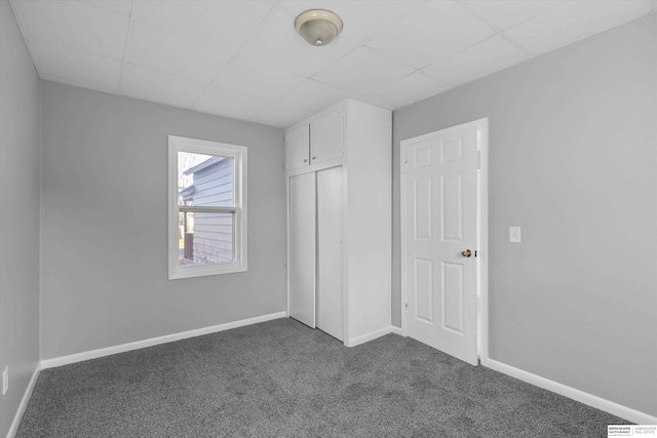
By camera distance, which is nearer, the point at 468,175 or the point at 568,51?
the point at 568,51

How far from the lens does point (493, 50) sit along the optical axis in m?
2.26

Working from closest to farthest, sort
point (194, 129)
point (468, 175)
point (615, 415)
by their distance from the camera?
point (615, 415) < point (468, 175) < point (194, 129)

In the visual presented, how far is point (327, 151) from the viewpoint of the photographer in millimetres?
3355

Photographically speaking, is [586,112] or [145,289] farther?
[145,289]

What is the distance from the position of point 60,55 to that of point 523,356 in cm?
415

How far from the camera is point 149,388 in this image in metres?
2.35

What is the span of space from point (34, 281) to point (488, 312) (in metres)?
3.67

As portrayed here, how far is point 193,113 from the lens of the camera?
3.44 m

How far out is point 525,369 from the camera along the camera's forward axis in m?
2.43

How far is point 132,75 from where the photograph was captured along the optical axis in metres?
2.62

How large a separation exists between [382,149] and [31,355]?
3467 mm

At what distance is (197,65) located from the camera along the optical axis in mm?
2447

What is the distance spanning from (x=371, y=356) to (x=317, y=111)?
2574mm

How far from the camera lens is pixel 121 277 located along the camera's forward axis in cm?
303

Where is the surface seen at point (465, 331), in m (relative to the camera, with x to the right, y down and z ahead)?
(1.21, 1.00, 2.78)

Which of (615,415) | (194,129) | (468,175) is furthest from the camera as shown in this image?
(194,129)

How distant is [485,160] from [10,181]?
3291 millimetres

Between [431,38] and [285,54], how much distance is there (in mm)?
1021

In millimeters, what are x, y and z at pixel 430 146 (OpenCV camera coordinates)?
(992, -708, 3055)

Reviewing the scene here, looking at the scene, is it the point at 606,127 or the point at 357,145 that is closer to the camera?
the point at 606,127

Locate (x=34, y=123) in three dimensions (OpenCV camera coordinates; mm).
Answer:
(-2304, -748, 2465)

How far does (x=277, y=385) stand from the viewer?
239 centimetres
